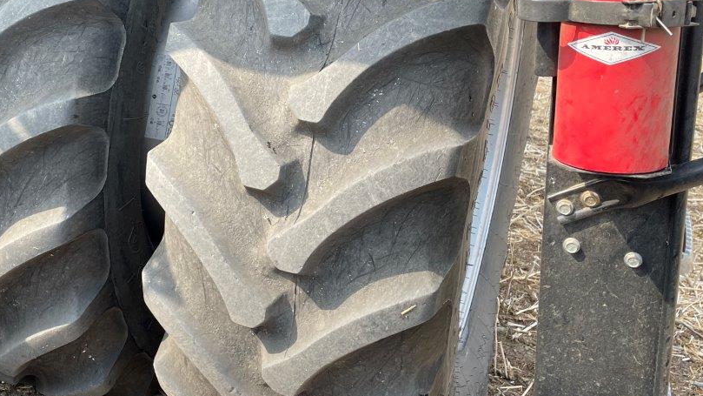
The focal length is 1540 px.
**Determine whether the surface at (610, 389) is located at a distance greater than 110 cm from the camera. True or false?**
true

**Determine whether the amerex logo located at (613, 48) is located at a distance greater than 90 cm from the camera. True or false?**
true

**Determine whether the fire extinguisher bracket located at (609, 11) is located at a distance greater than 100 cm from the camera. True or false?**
true

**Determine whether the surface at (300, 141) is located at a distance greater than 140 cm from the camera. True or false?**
true

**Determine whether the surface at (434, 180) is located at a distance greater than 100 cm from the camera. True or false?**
true

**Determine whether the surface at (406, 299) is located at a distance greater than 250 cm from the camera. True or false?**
false

